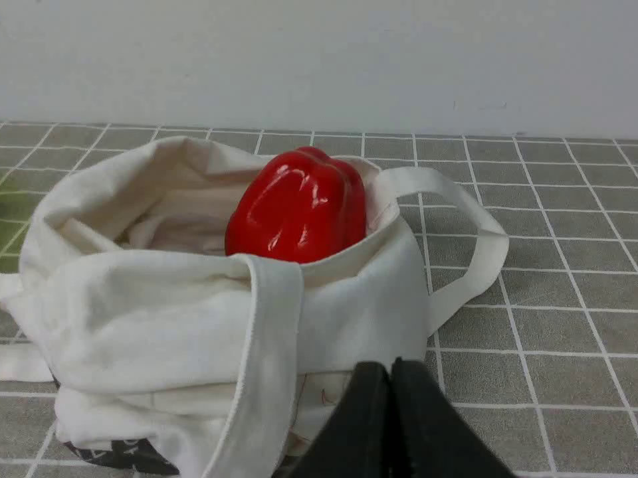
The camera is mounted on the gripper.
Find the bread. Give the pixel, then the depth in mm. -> I don't see the bread anywhere in the frame.
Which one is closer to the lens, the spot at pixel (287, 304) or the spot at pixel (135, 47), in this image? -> The spot at pixel (287, 304) is closest.
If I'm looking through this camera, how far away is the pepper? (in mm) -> I'd estimate 327mm.
